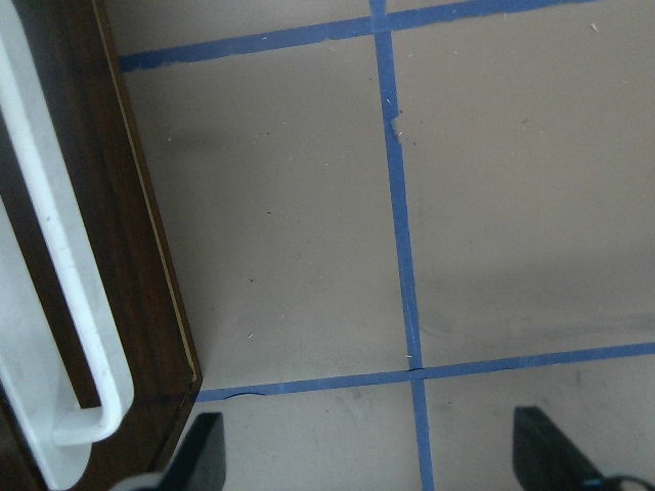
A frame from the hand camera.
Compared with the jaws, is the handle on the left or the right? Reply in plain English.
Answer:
From what I can see, left.
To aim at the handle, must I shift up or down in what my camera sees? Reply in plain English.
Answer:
Up, toward the handle.
